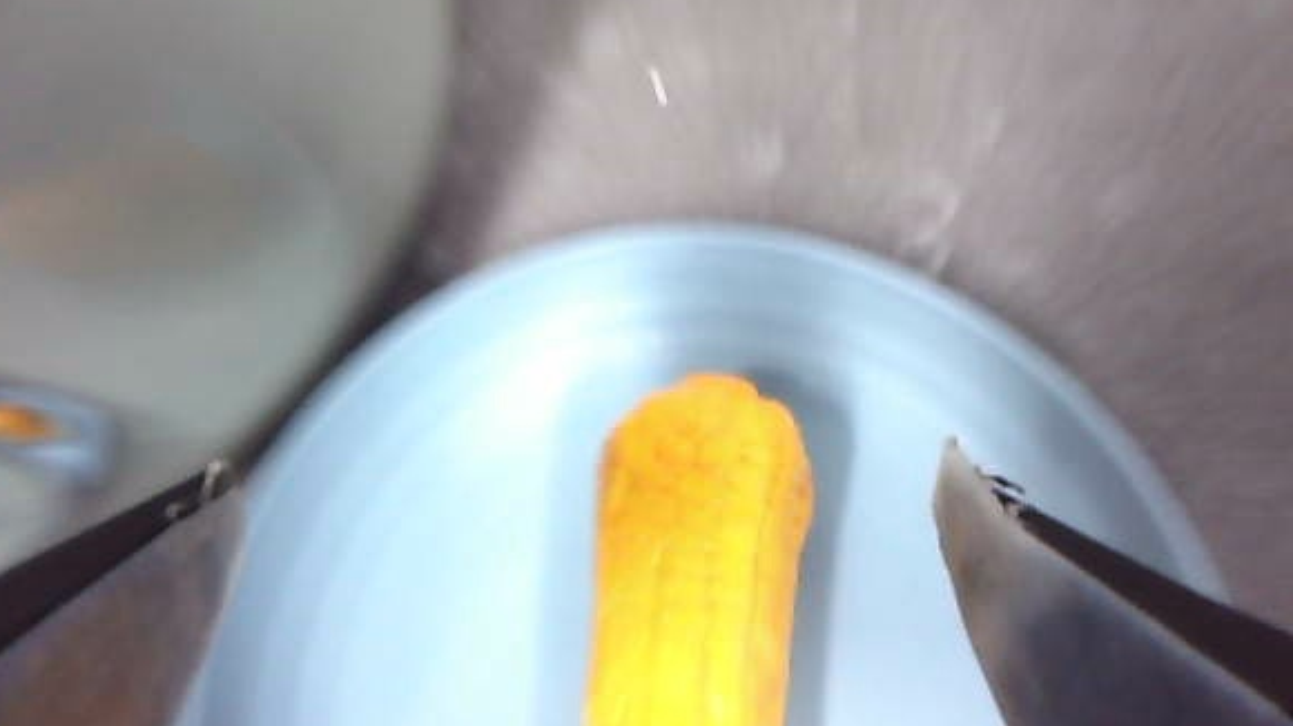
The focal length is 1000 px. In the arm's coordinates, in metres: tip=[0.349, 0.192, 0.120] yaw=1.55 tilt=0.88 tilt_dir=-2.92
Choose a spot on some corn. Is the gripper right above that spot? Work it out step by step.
Corn: at (705, 486)
Spot straight below the gripper: (679, 579)
Error right in the image: about 0.006 m
Error up in the image: about 0.017 m
Image right, in the arm's axes = (cos(yaw), sin(yaw)) = (cos(1.55), sin(1.55)) = (0.021, 1.000)
Image up, in the arm's axes = (-sin(yaw), cos(yaw)) = (-1.000, 0.021)
Move = error right * image right + error up * image up = 0.006 * (0.021, 1.000) + 0.017 * (-1.000, 0.021) = (-0.017, 0.006) m
New position = tip + move = (0.349, 0.192) + (-0.017, 0.006) = (0.332, 0.198) m
Length of the move = sqrt((-0.017)^2 + 0.006^2) = 0.018 m
Lined up (within 0.02 m)? 0.018 < 0.02, so yes
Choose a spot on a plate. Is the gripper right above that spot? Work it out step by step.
Plate: at (393, 682)
Spot straight below the gripper: (679, 579)
Error right in the image: about -0.073 m
Error up in the image: about -0.012 m
Image right, in the arm's axes = (cos(yaw), sin(yaw)) = (cos(1.55), sin(1.55)) = (0.021, 1.000)
Image up, in the arm's axes = (-sin(yaw), cos(yaw)) = (-1.000, 0.021)
Move = error right * image right + error up * image up = -0.073 * (0.021, 1.000) + (-0.012) * (-1.000, 0.021) = (0.010, -0.073) m
New position = tip + move = (0.349, 0.192) + (0.010, -0.073) = (0.359, 0.119) m
Length of the move = sqrt(0.010^2 + (-0.073)^2) = 0.074 m
Lined up (within 0.02 m)? 0.074 >= 0.02, so no
